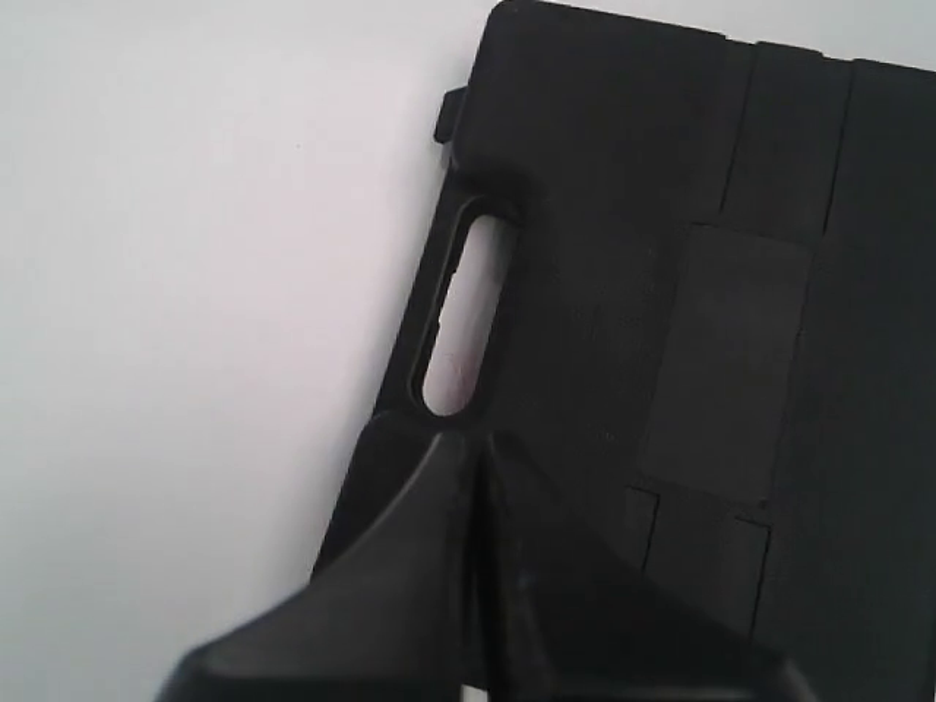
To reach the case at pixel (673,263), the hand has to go right.
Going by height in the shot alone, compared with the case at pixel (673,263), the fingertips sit lower.
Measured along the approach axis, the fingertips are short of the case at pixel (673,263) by 16.3 centimeters.
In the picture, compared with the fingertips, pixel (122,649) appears lower.
